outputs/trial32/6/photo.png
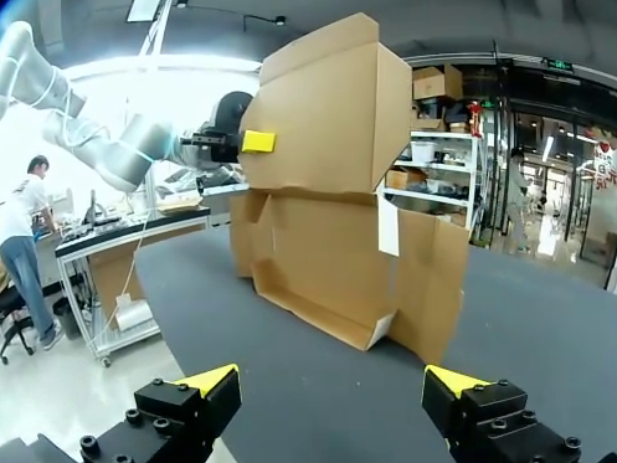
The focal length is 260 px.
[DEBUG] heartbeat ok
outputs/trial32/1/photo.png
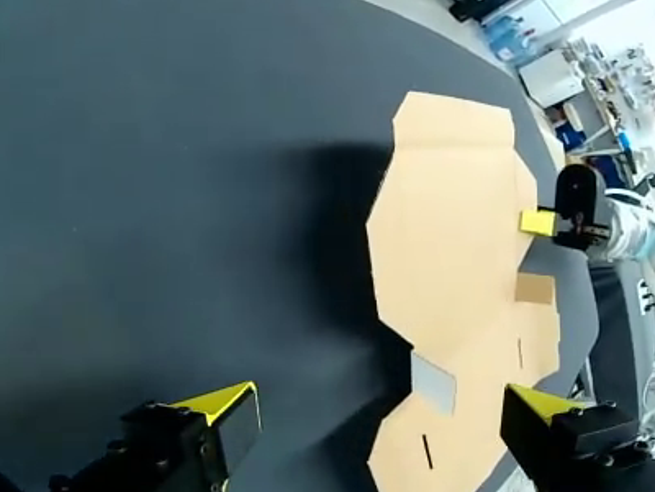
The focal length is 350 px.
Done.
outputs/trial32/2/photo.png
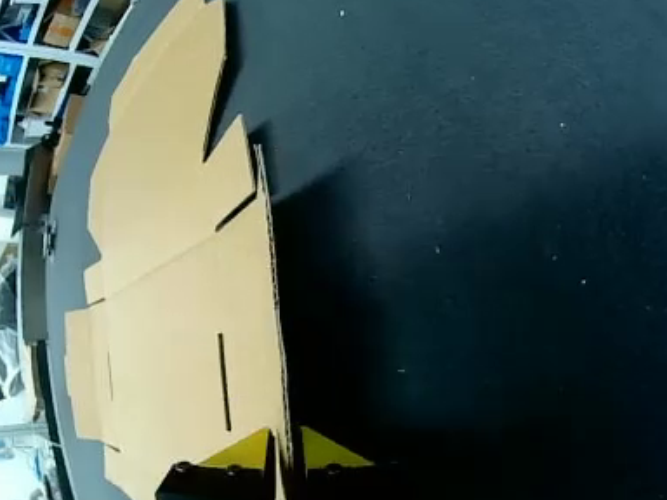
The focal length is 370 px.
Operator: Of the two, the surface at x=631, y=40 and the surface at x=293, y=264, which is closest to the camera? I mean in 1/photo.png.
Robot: the surface at x=293, y=264
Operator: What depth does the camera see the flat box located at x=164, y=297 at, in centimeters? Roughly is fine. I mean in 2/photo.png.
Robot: approximately 19 cm
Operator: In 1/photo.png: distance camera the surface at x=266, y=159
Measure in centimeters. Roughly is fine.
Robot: approximately 27 cm
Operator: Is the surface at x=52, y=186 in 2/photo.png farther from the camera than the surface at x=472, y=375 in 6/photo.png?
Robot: yep
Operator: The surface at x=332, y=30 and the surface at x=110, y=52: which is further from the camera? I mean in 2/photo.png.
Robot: the surface at x=110, y=52
